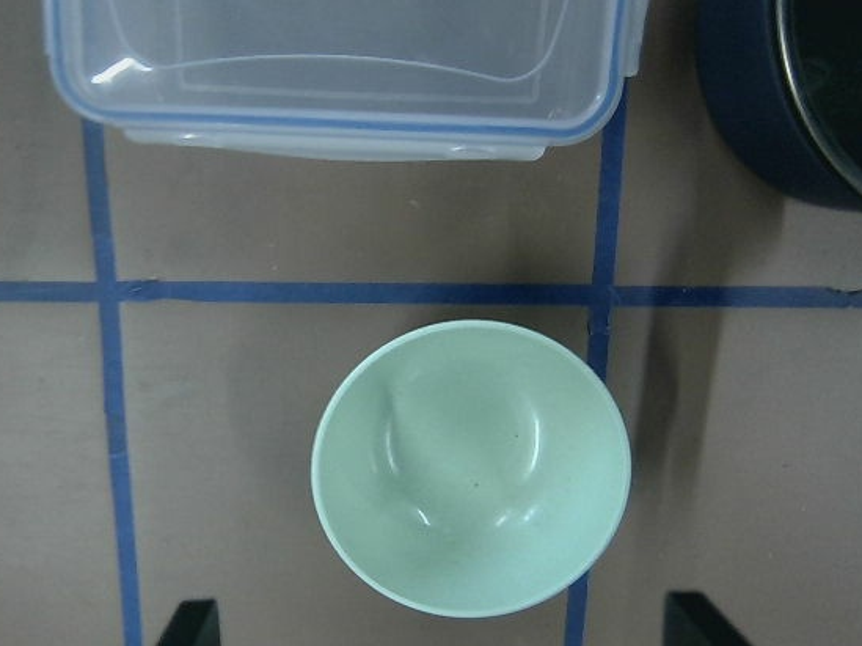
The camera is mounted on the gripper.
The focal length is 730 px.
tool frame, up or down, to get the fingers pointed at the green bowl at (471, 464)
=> Down
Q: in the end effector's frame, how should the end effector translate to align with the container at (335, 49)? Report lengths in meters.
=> 0.034m to the left, 0.170m up
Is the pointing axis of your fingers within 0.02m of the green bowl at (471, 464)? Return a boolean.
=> False
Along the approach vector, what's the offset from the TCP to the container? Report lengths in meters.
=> 0.180m
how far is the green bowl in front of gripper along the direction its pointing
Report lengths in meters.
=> 0.200m
